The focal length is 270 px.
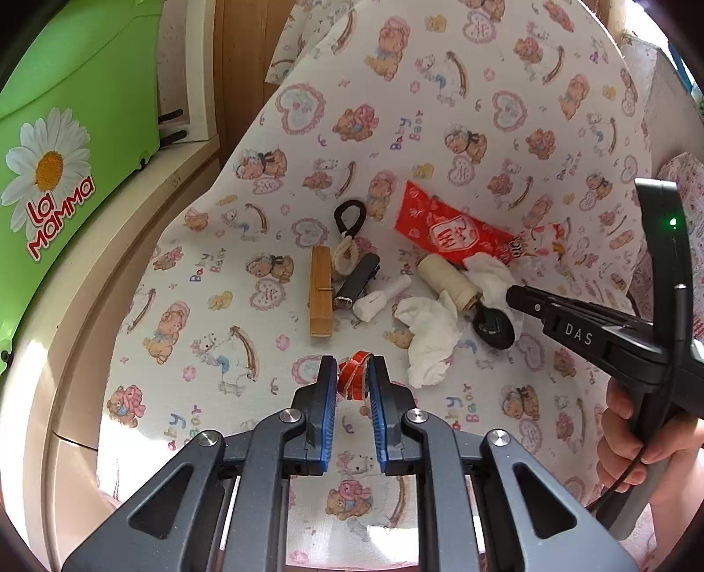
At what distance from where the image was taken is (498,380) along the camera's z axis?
0.164 m

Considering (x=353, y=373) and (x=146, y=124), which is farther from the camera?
(x=146, y=124)

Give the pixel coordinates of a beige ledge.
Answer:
(88, 286)

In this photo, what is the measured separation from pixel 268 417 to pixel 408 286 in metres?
0.153

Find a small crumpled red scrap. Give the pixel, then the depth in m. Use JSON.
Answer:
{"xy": [353, 376], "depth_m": 0.117}

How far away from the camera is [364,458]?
12.6 cm

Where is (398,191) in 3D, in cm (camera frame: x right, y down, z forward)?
(4.3, -9.1, 22.5)

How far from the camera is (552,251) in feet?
0.641

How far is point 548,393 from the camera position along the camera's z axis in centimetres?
15.9

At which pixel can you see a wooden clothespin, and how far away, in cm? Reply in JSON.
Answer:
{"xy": [320, 297], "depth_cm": 17.1}

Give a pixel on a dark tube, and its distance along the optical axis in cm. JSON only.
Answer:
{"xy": [357, 282], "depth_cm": 18.6}

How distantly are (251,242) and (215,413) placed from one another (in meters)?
0.141

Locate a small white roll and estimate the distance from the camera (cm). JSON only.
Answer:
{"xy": [381, 299], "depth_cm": 18.5}

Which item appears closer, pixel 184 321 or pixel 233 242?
pixel 184 321

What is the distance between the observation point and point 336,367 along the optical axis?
11.7 cm

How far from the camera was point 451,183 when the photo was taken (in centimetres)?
21.4

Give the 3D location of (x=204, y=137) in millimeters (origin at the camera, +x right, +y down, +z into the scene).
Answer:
(-211, -227, 301)

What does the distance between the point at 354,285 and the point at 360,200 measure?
0.301 feet

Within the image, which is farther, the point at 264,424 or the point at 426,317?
the point at 426,317

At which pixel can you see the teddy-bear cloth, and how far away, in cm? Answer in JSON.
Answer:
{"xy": [396, 110], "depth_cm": 16.3}

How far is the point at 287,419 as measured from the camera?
0.256 feet

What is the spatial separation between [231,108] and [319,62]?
43.1 cm

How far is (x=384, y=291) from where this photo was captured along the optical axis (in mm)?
190
